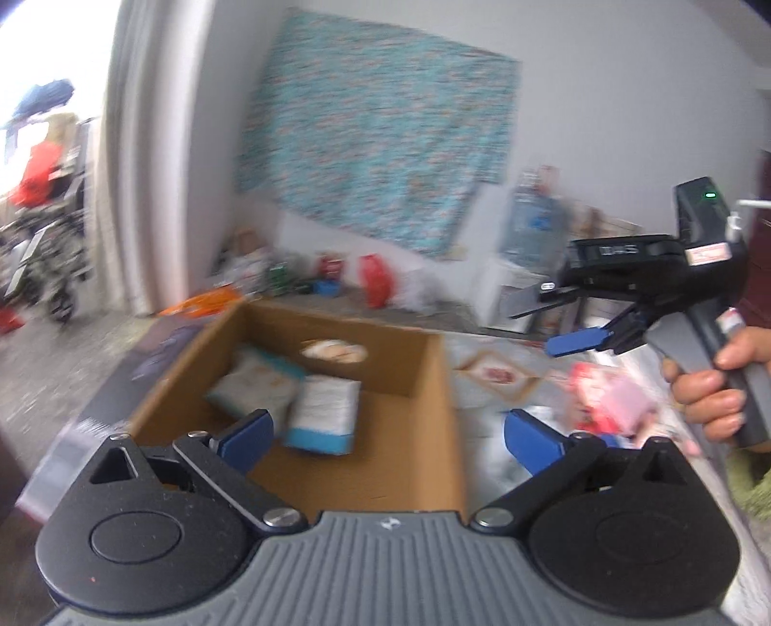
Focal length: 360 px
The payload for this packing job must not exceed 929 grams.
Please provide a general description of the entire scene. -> An open cardboard box containing a few packages stands in a cluttered room, with assorted colourful items lying to its right. A black gripper with blue pads occupies the foreground, and a hand holds another similar device at the right. Behind them, a turquoise patterned cloth hangs on a pale wall, and various bags and a large blue water bottle are visible.
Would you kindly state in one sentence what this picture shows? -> The picture shows a gripper in front of an open cardboard box holding several packages, while a person's hand holds a similar device at the right side of a cluttered room.
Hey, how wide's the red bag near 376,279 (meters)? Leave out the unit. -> 0.17
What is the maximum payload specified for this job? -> 929 grams
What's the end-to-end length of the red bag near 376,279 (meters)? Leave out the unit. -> 0.28
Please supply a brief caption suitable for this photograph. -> Gripper facing an open cardboard box
